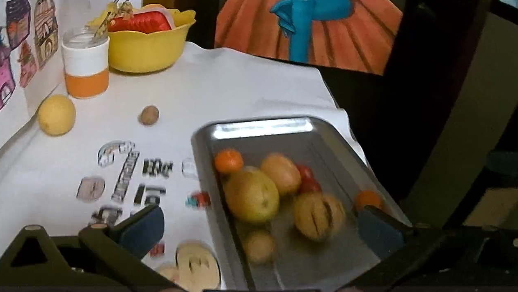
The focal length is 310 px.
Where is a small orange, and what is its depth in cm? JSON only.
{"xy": [229, 161], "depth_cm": 35.8}
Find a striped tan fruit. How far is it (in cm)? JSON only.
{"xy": [318, 213], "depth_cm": 27.9}
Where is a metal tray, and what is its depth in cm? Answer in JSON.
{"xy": [304, 263], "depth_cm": 27.7}
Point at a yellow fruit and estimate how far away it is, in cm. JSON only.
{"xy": [56, 117], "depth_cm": 34.6}
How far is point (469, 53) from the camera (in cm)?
73.7
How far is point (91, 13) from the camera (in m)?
0.511
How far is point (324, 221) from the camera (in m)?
0.276
